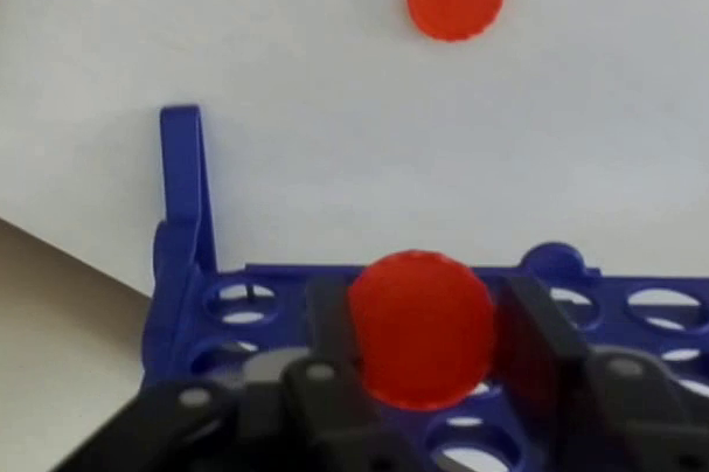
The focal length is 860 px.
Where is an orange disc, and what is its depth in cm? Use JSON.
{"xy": [422, 300], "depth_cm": 16.3}
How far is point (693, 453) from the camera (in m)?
0.10
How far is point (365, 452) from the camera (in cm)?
9.9
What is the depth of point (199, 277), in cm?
29.6
